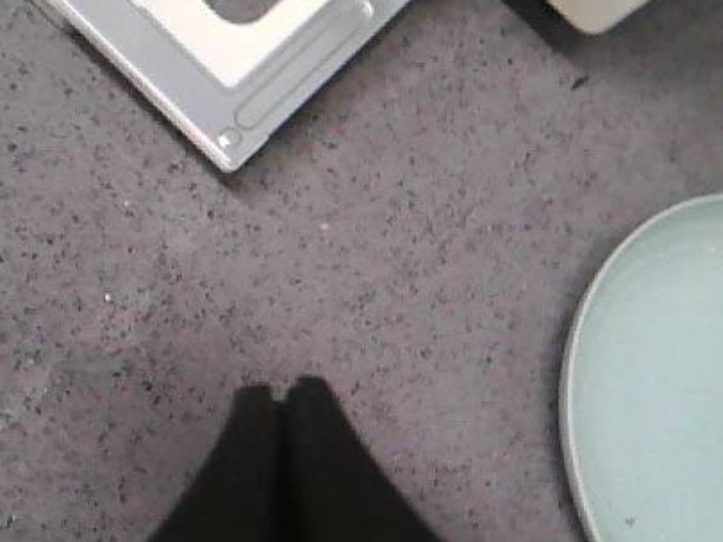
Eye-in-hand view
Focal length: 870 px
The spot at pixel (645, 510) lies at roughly 35.5 cm from the camera.
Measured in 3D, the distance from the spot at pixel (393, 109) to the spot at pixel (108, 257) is 13.4 cm.
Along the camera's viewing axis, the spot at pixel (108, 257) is 30.0 cm out.
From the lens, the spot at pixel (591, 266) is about 37.7 cm away.
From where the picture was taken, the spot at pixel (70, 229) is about 29.8 cm away.
